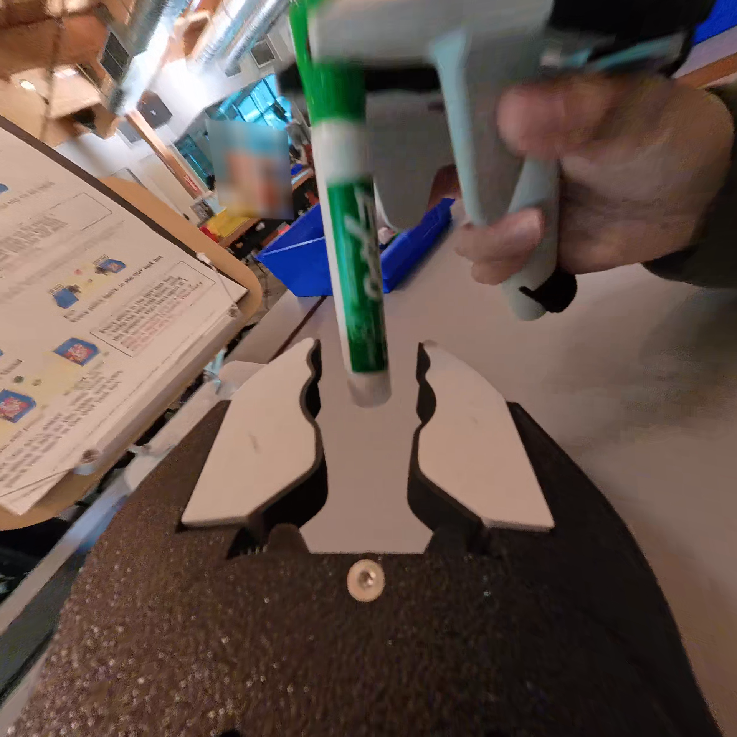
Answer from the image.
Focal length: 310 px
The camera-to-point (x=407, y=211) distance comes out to 135mm.
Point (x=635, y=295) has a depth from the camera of 228mm.
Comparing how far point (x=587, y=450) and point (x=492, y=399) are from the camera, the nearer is point (x=492, y=399).
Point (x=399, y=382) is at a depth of 294mm.
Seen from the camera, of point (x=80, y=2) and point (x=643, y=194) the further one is point (x=80, y=2).
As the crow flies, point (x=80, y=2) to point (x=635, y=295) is 6786mm.
